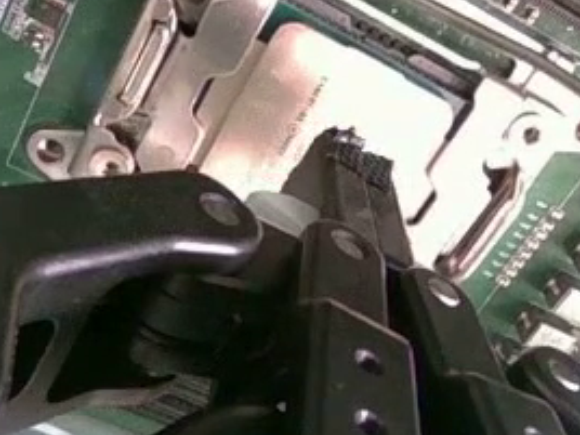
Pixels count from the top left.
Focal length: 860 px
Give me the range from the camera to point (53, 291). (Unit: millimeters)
Somewhere near 92 mm.

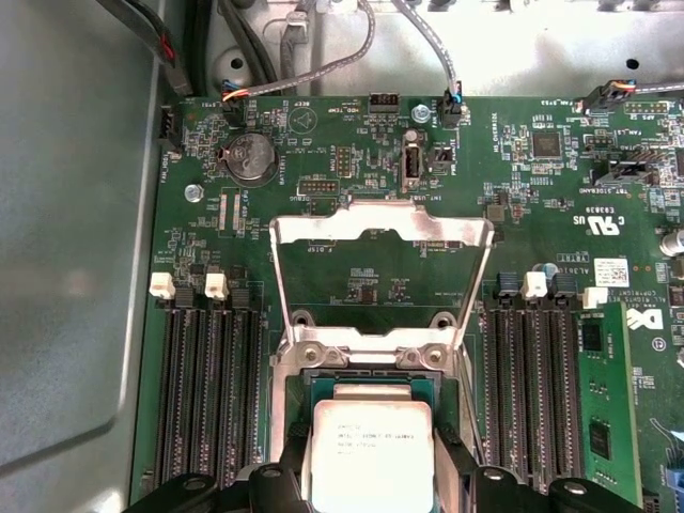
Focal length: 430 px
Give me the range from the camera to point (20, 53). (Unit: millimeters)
Somewhere near 109 mm.

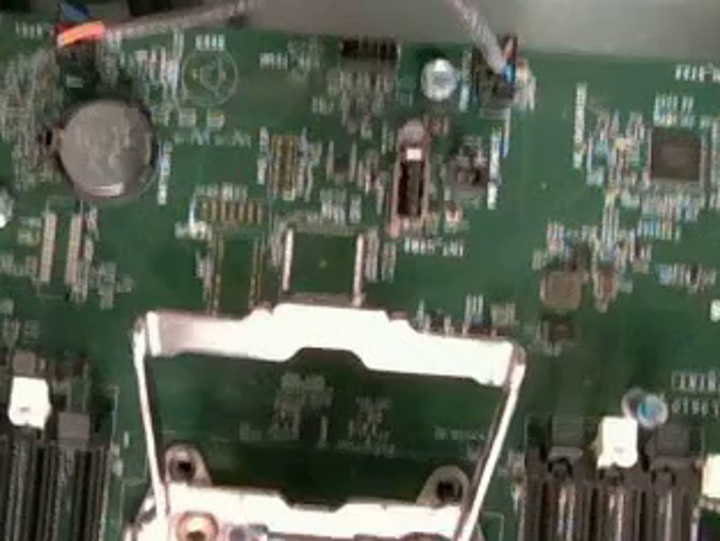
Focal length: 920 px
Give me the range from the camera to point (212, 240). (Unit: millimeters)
Somewhere near 195 mm.

